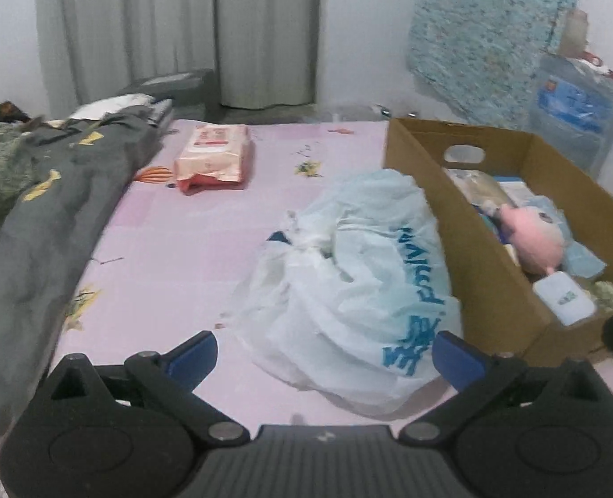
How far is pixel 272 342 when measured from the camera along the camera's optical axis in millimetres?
240

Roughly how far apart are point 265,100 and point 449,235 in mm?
2325

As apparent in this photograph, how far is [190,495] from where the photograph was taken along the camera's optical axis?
0.132 ft

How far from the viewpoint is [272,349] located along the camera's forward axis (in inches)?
9.49

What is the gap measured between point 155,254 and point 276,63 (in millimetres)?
2200

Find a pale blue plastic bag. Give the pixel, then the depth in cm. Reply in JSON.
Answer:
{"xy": [357, 283], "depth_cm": 21.7}

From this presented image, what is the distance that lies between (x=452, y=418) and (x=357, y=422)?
7.77 inches

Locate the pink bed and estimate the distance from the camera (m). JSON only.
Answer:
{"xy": [179, 238], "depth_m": 0.402}

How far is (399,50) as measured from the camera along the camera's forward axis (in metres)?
1.82

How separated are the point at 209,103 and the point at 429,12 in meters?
1.41

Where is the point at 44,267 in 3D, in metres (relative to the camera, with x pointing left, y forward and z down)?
(0.304, 0.297, 0.020)

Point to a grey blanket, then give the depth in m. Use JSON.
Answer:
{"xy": [55, 202], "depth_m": 0.356}

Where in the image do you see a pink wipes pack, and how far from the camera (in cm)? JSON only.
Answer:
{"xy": [215, 156], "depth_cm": 48.6}

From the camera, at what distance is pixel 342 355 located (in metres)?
0.21

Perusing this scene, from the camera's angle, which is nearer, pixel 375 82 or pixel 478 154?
pixel 478 154

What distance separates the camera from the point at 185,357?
0.11 m

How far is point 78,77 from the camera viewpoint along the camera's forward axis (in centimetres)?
193.8

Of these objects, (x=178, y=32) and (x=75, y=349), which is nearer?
(x=75, y=349)

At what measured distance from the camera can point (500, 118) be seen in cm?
113.8

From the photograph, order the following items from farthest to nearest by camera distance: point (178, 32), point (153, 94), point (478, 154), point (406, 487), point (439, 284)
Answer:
point (178, 32), point (153, 94), point (478, 154), point (439, 284), point (406, 487)

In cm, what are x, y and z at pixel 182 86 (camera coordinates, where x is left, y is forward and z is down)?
(69.9, 160.8, -90.2)
